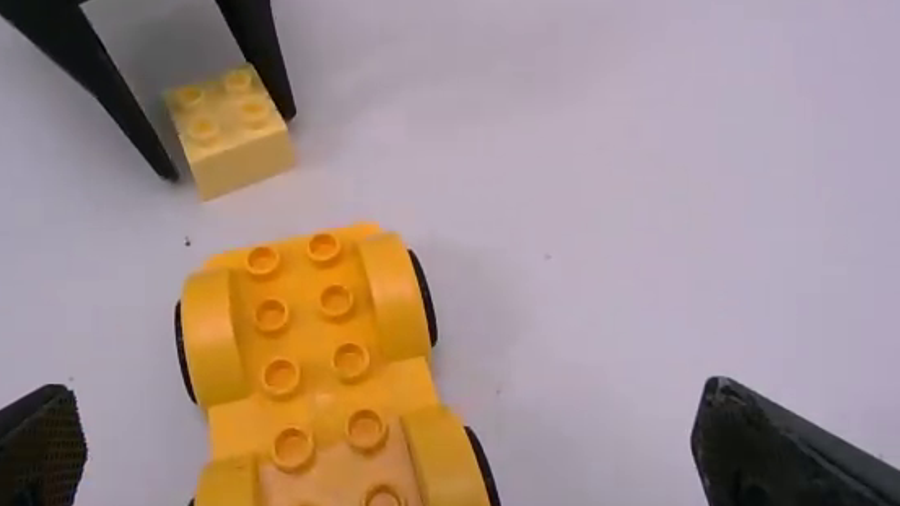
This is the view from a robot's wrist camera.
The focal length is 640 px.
**How far ahead of the fingertips, along the gripper's axis, is the lighter yellow block at pixel [233, 130]?**
4.6 in

**how far should the hand go to the side and up or down to be in front of the lighter yellow block at pixel [233, 130]**
Left: 1.9 in, up: 0.0 in

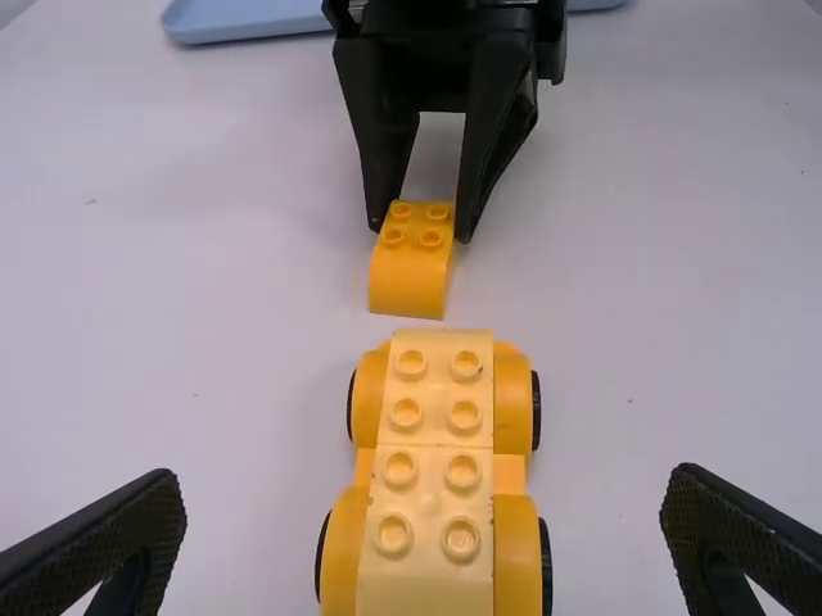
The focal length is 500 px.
**How far ahead of the fingertips, along the gripper's axis, is the yellow brick car?**
0.6 in

**how far should the hand go to the side and up or down to be in front of the yellow brick car**
Right: 0.1 in, down: 1.1 in

